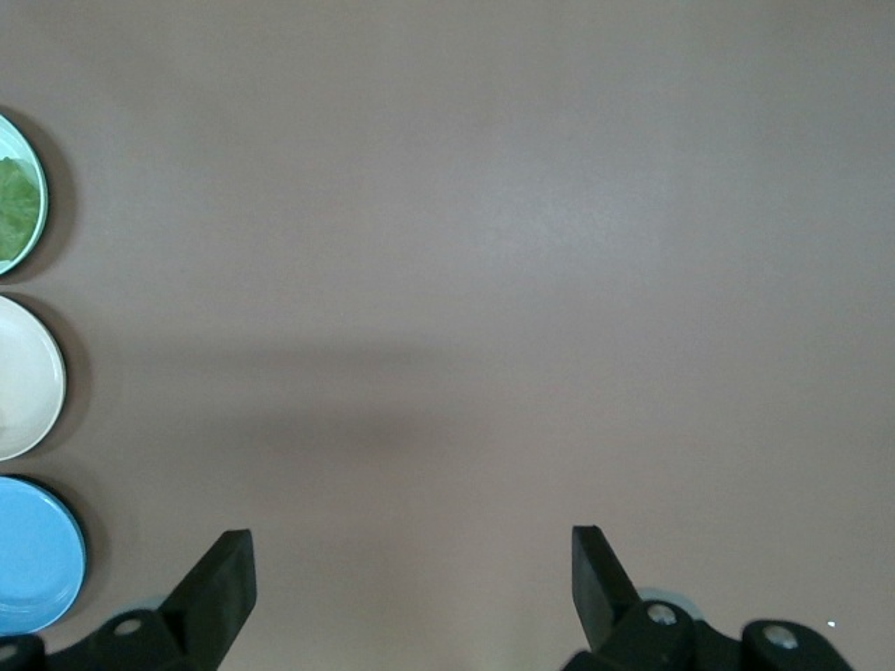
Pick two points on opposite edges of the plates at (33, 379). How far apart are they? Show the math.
Actual size ≈ 15.1 cm
Opposite edges: (33, 315), (33, 448)
Size in pixels = 448 - 315 = 133 px
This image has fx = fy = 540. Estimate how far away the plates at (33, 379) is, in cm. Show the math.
Depth = focal length · actual size / size in pixels = 540 · 15.1 / 133 = 61.3 cm
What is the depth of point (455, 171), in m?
0.587
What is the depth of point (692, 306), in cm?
60.3
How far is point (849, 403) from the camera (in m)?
0.615
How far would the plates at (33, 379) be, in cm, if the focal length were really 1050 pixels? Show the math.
Depth = focal length · actual size / size in pixels = 1050 · 15.1 / 133 = 119.2 cm
